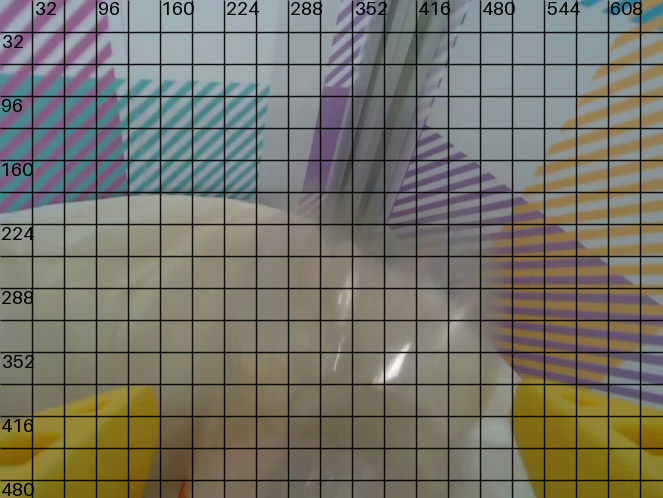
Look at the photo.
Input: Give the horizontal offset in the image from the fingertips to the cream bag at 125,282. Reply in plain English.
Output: Roughly 11.7 centimetres left for the cream bag at 125,282.
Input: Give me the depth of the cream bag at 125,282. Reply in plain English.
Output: Around 23.2 centimetres.
